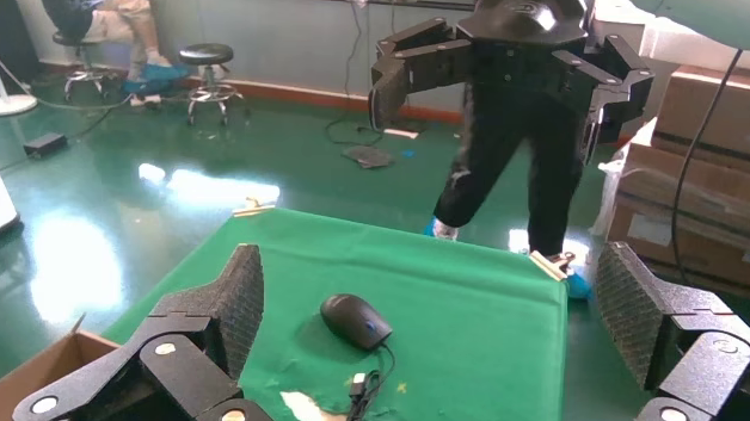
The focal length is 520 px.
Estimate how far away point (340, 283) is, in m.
0.81
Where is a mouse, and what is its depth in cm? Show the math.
Location: (355, 319)
Edges: (329, 298), (381, 345)
Size in pixels = √((381 − 329)² + (345 − 298)²) = 70 px
Real size ≈ 10.1 cm
Distance from the camera = focal length × real size / size in pixels = 520 × 10.1 / 70 = 75.0 cm
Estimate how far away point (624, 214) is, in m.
1.88
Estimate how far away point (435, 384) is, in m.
0.66
